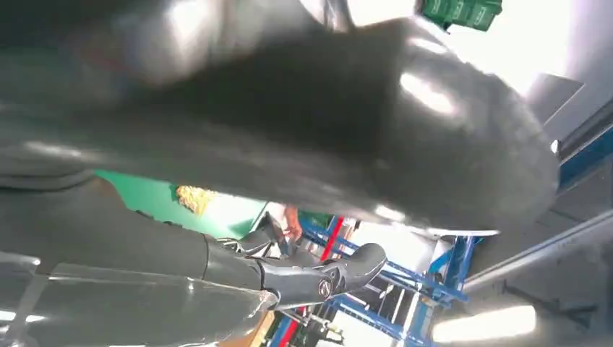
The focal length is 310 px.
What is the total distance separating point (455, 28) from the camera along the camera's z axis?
3341mm

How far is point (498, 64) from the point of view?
3.454 metres
